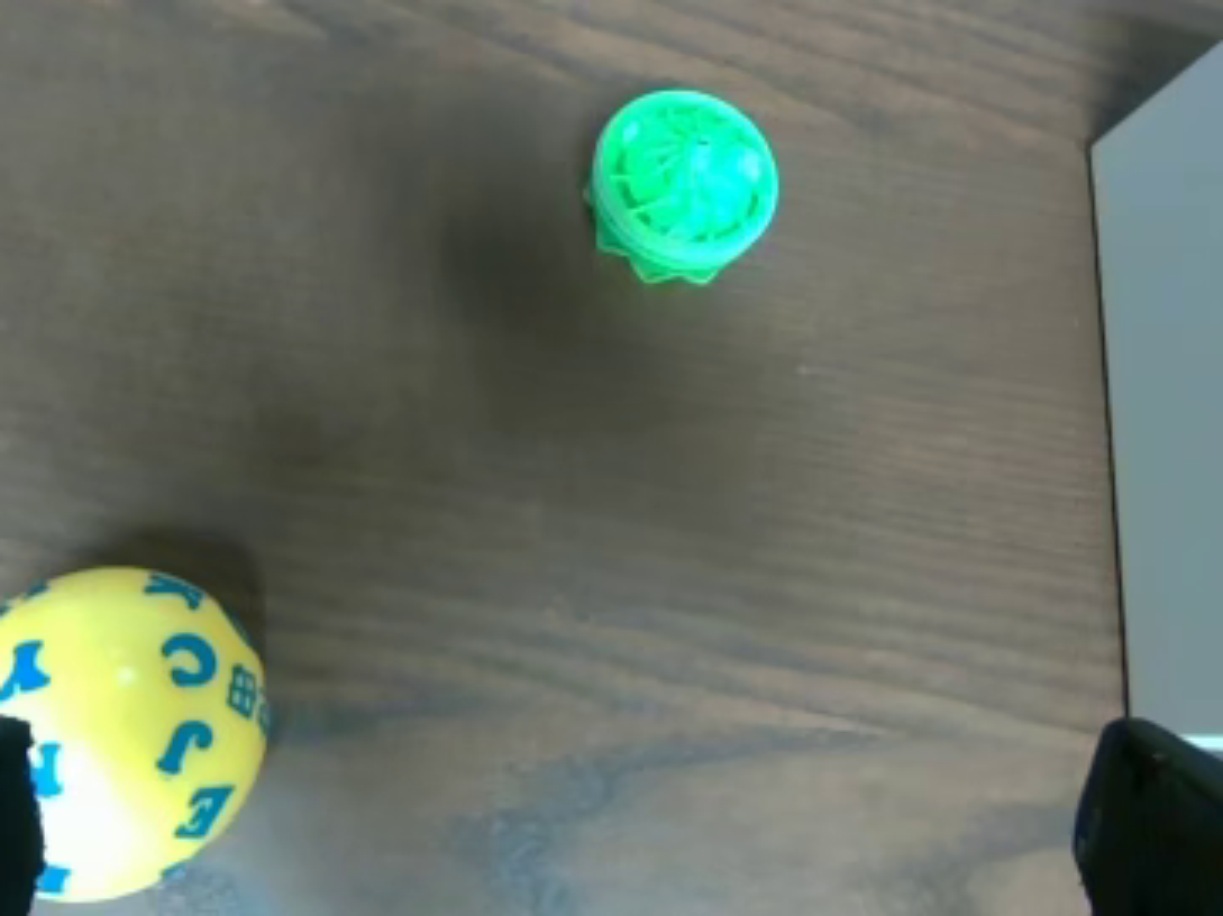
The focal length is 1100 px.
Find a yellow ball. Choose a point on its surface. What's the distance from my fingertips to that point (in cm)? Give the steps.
Where the fingertips would meet: pixel (531, 778), depth ≈ 9.5 cm
Yellow ball: pixel (112, 658), depth ≈ 20.5 cm
Forward = object depth − fingertip depth = 20.5 − 9.5 = 11.0 cm
Right of the fingertips ≈ -8.0 cm
Down from the fingertips ≈ 1.6 cm
Distance = √(forward² + right² + down²) = √(11.0² + (-8.0)² + 1.6²) = 13.7 cm
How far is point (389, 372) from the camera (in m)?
0.294
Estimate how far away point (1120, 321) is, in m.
0.326
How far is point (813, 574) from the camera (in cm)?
29.6
